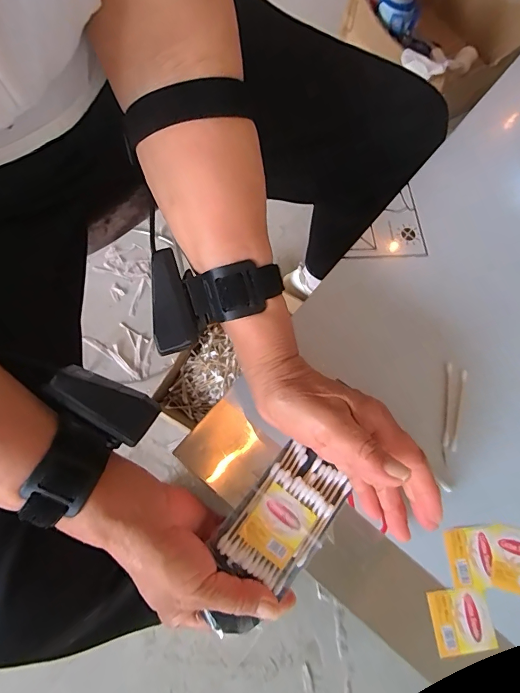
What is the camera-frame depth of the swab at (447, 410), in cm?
33.6
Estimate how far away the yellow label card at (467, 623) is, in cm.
28.2
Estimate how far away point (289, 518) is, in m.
0.285
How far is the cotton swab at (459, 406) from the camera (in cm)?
33.3
